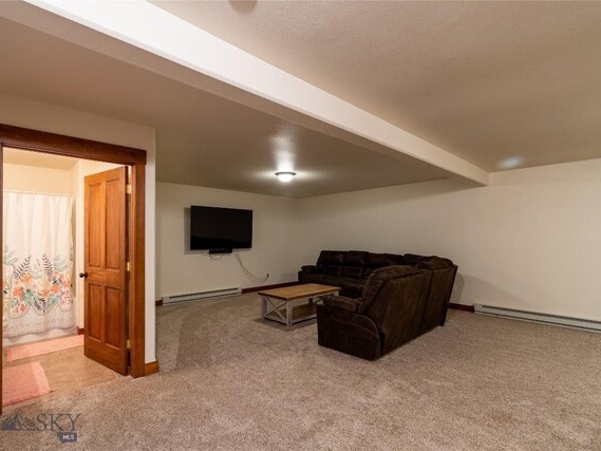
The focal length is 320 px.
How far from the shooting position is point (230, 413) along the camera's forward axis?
7.81 feet

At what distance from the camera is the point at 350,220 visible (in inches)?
293

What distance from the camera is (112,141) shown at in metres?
2.83

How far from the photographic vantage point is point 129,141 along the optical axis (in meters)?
2.92

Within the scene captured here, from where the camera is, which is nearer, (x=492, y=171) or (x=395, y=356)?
(x=395, y=356)

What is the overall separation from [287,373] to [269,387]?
32 cm

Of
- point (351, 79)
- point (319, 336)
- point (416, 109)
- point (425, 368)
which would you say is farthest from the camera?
point (319, 336)

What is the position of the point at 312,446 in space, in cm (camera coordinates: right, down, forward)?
(7, 141, 204)

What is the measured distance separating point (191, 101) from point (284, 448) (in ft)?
8.27

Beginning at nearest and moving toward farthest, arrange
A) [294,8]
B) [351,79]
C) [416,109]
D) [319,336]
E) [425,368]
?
[294,8]
[351,79]
[416,109]
[425,368]
[319,336]

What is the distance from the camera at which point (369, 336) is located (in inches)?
134

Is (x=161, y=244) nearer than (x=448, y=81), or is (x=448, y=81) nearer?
(x=448, y=81)

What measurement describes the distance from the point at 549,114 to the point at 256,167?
3403 millimetres

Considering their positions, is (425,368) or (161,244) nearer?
(425,368)

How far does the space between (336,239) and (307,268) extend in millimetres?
1112

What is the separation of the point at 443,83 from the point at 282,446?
2.65m

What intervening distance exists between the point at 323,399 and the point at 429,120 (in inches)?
103

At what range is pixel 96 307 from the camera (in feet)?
10.9

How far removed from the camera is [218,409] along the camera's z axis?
2.43 metres

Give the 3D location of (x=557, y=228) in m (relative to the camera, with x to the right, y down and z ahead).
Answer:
(3.79, 0.05, 4.86)

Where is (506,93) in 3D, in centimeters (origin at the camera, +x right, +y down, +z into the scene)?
(153, -98, 243)

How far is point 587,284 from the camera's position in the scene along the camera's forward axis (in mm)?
4613

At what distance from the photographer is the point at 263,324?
15.3ft
